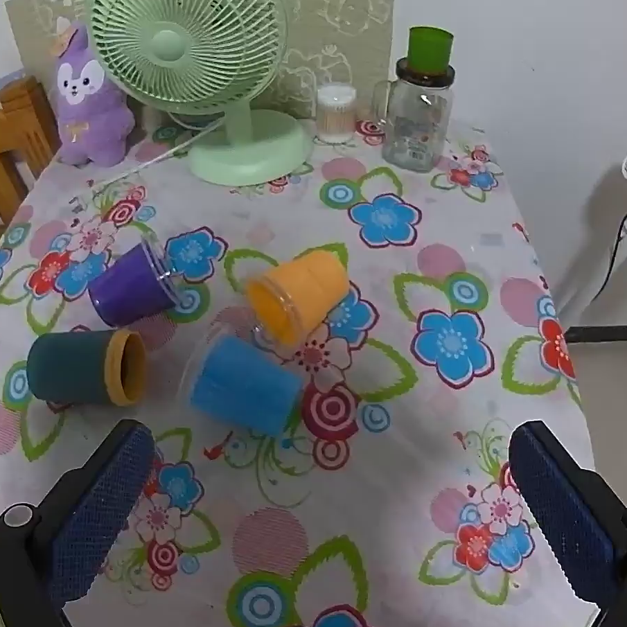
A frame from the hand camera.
Would the orange cup near (290,298) make it through a 5.8 in-wide passage? Yep.
how long the orange cup near (290,298) is in inches? Roughly 3.6 in.
Hey, which is nearer the camera, the orange cup near (290,298) or the purple plush? The orange cup.
So how far is the purple plush near (93,117) from the orange cup near (290,298) in inches? Roughly 17.1 in.
The purple cup near (136,289) — depth in inches? Roughly 14.2 in.
